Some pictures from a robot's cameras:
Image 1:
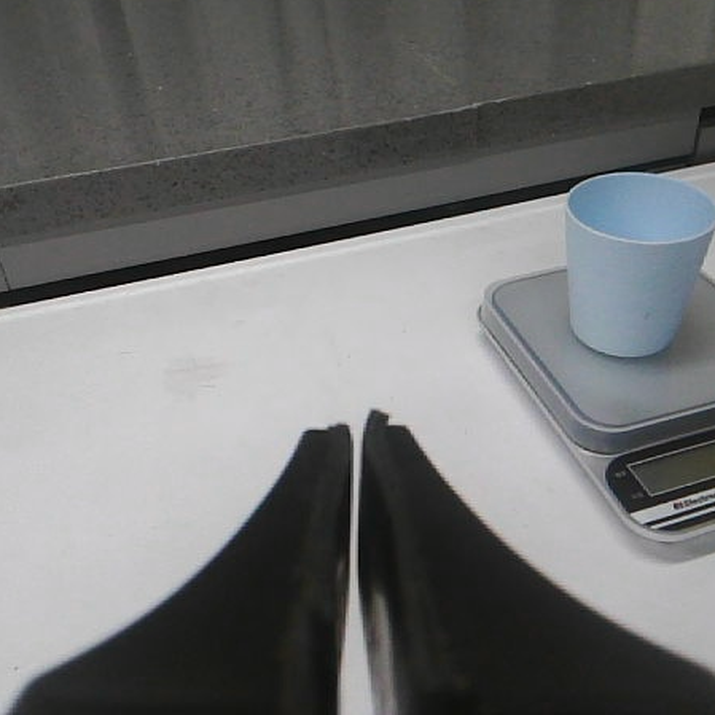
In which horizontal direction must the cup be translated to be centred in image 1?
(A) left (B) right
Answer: A
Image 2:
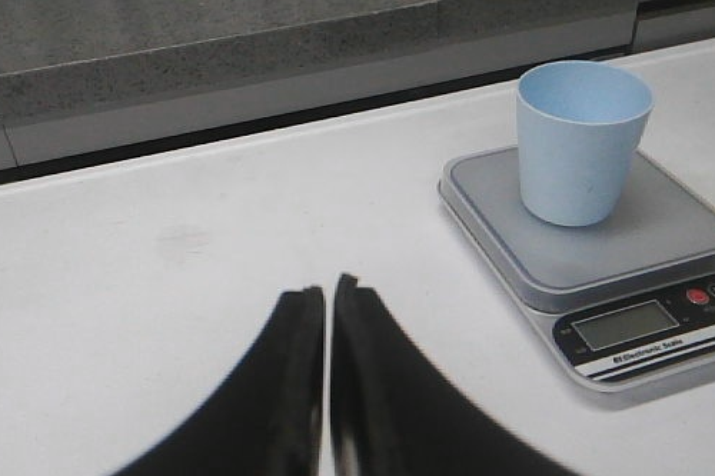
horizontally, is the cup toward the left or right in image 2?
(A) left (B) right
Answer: B
